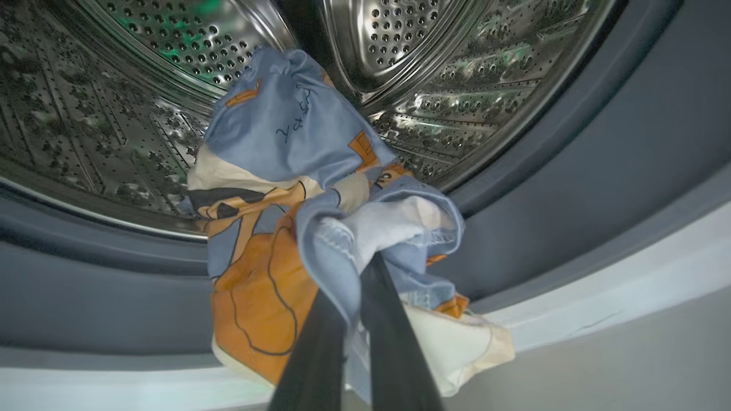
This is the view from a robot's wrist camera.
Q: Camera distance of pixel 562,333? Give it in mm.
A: about 176 mm
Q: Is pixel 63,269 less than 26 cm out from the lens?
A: yes
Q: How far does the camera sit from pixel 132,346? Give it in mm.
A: about 139 mm
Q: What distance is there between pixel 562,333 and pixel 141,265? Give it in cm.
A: about 27.0 cm
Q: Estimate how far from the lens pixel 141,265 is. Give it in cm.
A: about 17.0 cm
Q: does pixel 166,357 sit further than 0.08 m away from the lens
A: yes
